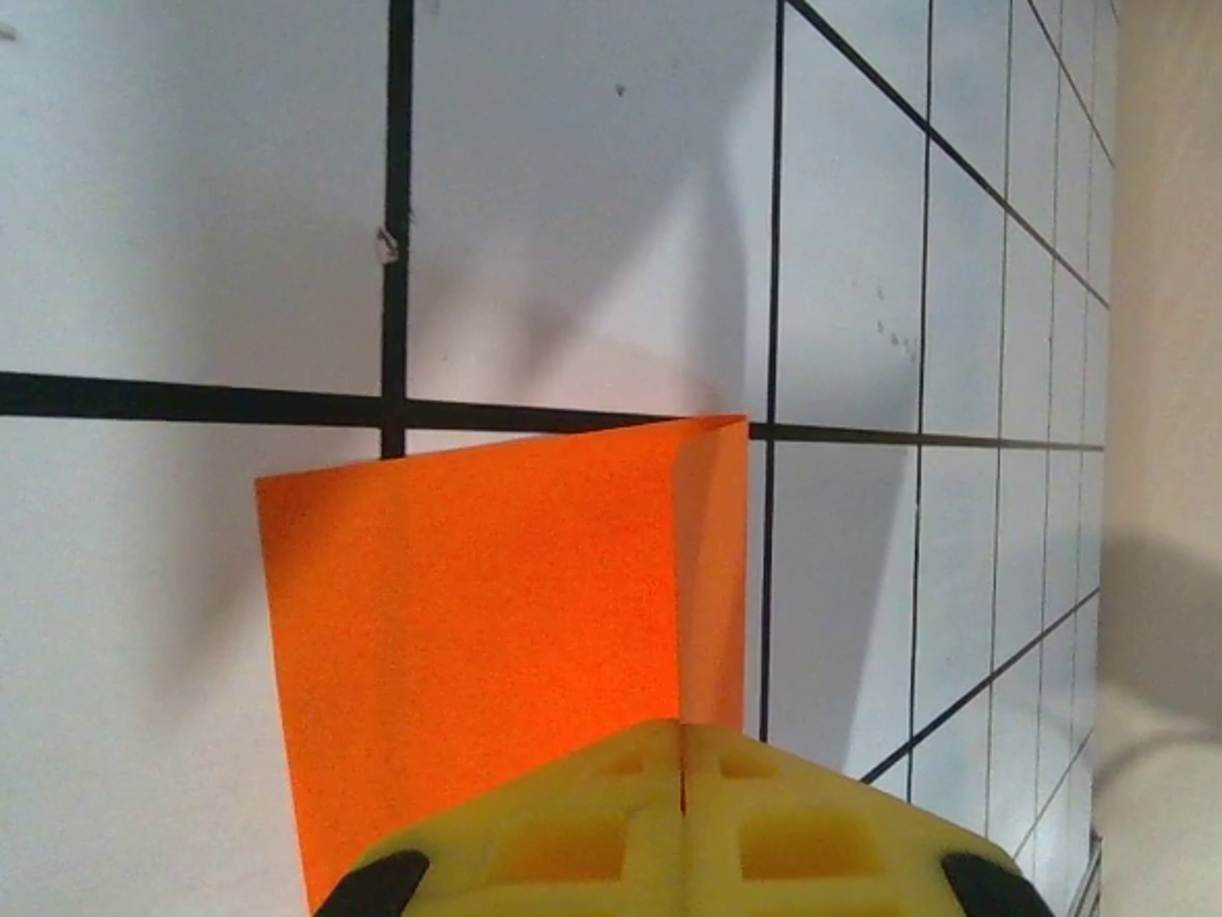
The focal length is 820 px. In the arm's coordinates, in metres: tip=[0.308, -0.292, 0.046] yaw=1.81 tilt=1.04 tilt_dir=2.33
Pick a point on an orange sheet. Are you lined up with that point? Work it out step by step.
Orange sheet: pixel (490, 606)
Spot straight below the gripper: (519, 726)
Error right in the picture ≈ -0.004 m
Error up in the picture ≈ 0.015 m
Picture right, in the arm's axes = (cos(yaw), sin(yaw)) = (cos(1.81), sin(1.81)) = (-0.237, 0.972)
Picture up, in the arm's axes = (-sin(yaw), cos(yaw)) = (-0.972, -0.237)
Move = error right × picture right + error up × picture up = -0.004 × (-0.237, 0.972) + 0.015 × (-0.972, -0.237) = (-0.014, -0.007) m
New position = tip + move = (0.308, -0.292) + (-0.014, -0.007) = (0.294, -0.299) m
Length of the move = √((-0.014)² + (-0.007)²) = 0.016 m
Lined up (within 0.02 m)? 0.016 < 0.02, so yes
